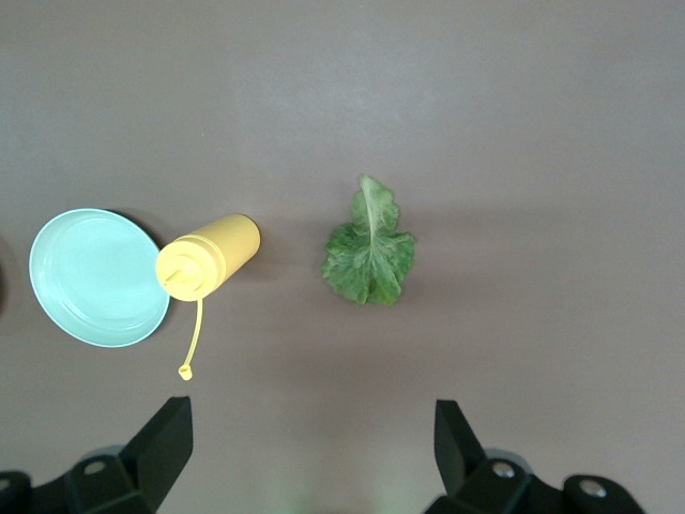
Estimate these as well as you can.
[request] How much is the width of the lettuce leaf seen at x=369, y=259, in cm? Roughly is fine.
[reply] 11
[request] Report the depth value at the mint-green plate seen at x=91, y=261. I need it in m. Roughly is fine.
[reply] 0.58
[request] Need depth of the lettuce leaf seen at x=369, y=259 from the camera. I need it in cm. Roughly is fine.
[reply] 54
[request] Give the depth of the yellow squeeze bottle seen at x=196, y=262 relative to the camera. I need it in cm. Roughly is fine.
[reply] 39
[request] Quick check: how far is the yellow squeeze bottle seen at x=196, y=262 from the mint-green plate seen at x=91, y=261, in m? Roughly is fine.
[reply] 0.28
